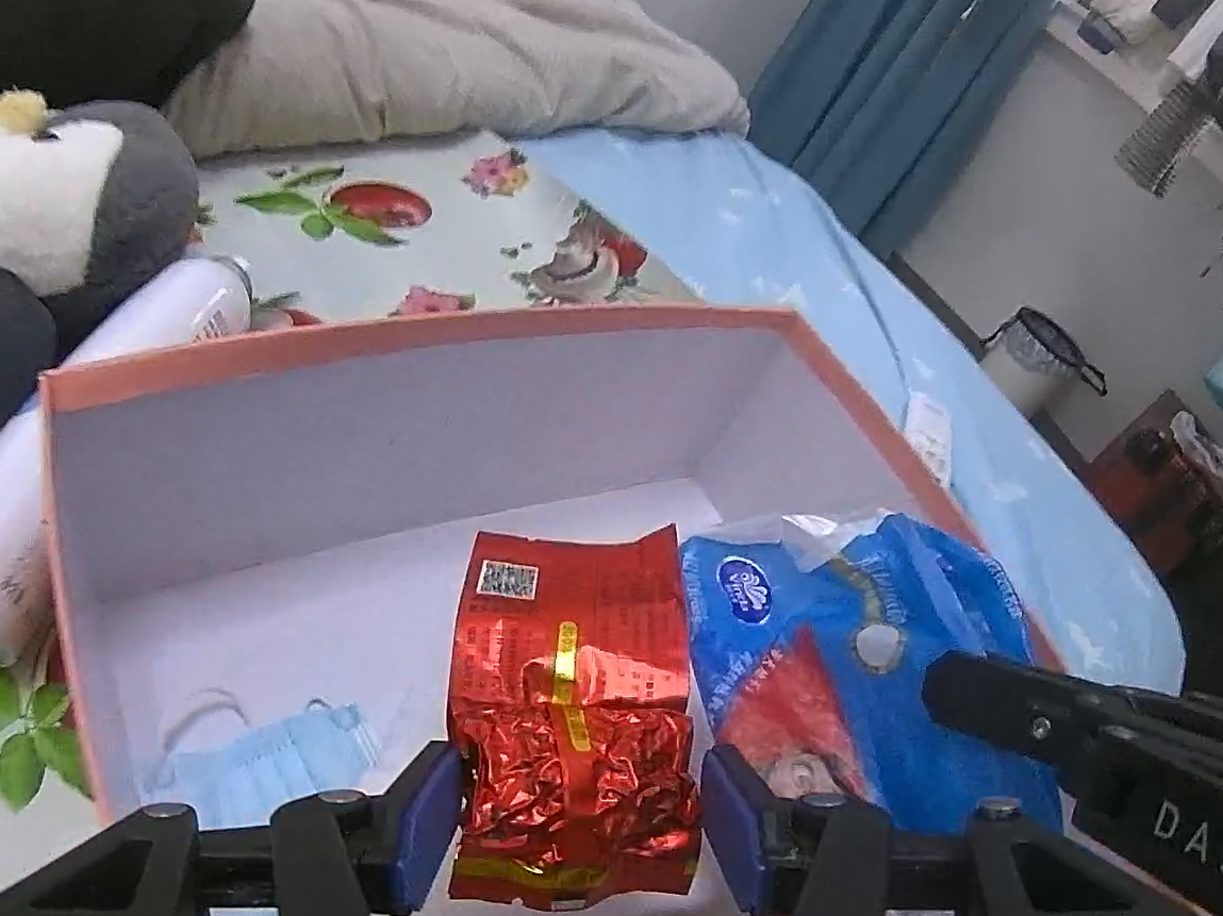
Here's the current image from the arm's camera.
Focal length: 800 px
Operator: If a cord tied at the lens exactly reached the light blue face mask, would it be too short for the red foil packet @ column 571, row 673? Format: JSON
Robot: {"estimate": "no"}
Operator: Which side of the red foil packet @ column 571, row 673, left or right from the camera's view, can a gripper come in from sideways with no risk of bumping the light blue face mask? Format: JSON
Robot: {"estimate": "right"}
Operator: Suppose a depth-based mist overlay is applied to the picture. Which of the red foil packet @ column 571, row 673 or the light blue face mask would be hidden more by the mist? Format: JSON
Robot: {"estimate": "the light blue face mask"}
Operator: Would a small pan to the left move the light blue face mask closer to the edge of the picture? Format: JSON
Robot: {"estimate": "no"}
